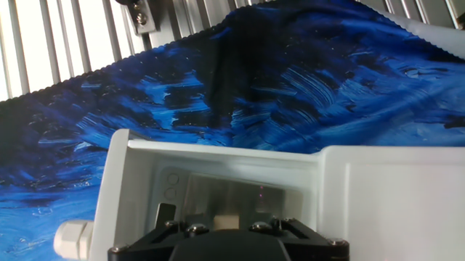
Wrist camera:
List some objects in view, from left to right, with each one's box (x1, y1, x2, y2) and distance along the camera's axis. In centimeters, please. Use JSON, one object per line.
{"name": "blue patterned cloth", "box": [0, 0, 465, 260], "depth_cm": 41.2}
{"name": "white plastic box", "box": [90, 130, 465, 261], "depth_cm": 19.9}

